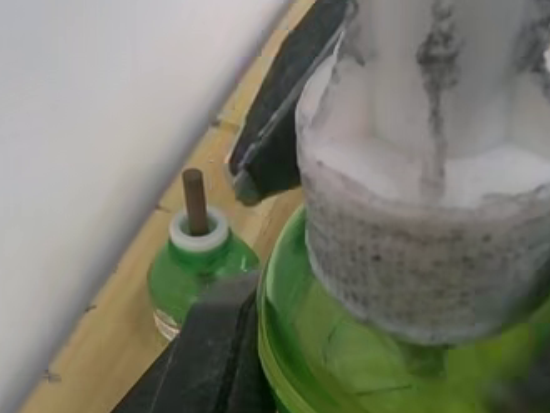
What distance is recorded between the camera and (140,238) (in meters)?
0.301

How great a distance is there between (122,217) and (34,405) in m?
0.096

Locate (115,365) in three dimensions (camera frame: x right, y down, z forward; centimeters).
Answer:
(-5.9, 6.0, 25.2)

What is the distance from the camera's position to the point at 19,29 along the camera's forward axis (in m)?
0.229

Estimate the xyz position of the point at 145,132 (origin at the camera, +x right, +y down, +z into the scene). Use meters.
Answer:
(-0.059, -0.034, 0.318)

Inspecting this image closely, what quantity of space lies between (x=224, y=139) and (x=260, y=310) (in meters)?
0.288

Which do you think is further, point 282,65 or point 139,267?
point 139,267

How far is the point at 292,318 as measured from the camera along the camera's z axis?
0.231 ft

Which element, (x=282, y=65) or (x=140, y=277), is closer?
(x=282, y=65)

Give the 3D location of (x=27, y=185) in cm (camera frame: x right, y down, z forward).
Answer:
(-8.6, -0.7, 24.6)

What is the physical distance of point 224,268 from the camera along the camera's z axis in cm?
25.2

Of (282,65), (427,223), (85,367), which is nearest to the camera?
(427,223)

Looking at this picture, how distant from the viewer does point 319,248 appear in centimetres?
6.2

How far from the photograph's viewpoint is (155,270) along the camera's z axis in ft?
0.842

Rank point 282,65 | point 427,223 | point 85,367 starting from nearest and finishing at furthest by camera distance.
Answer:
point 427,223 → point 282,65 → point 85,367

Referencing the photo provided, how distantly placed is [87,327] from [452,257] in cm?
23.5

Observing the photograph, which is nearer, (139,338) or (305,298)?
(305,298)

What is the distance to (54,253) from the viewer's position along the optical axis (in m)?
0.267

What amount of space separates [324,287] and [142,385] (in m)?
0.021

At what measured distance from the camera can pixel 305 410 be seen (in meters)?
0.068

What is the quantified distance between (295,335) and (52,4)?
8.13 inches

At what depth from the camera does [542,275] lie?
0.057 metres

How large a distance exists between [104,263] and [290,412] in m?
0.243
